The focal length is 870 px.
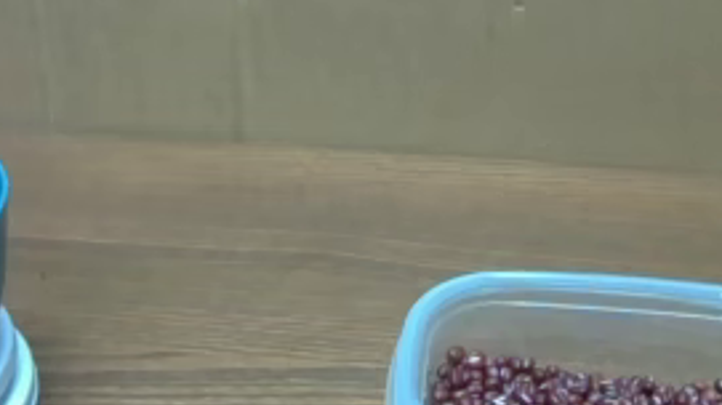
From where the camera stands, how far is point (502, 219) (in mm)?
538

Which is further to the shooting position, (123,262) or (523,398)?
(123,262)

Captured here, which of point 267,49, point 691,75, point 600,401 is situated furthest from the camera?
point 267,49

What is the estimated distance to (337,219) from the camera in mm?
538

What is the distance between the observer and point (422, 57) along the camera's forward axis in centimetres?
60.0

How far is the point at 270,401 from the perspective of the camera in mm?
385

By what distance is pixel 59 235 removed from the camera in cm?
52.1

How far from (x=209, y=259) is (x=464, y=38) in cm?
23.3

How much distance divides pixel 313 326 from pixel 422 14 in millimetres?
252

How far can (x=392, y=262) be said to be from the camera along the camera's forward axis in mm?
491

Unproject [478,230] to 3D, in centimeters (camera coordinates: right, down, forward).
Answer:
(7.3, 1.7, 52.3)

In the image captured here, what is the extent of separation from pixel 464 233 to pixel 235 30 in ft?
0.73

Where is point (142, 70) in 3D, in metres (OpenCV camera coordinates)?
(-0.154, -0.095, 0.638)

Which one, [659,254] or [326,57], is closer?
[659,254]

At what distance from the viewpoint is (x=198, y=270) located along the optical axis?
1.585ft

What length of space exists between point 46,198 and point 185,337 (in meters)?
0.19

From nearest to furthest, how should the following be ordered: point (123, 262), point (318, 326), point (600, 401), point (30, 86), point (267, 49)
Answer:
1. point (600, 401)
2. point (318, 326)
3. point (123, 262)
4. point (267, 49)
5. point (30, 86)

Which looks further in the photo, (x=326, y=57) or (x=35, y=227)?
(x=326, y=57)

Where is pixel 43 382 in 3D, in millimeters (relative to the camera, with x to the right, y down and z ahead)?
(-139, 79, 399)

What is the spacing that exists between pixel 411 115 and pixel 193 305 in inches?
9.31

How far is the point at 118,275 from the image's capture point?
18.93 inches

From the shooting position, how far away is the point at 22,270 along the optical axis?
0.48 m

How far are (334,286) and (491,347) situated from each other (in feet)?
0.47
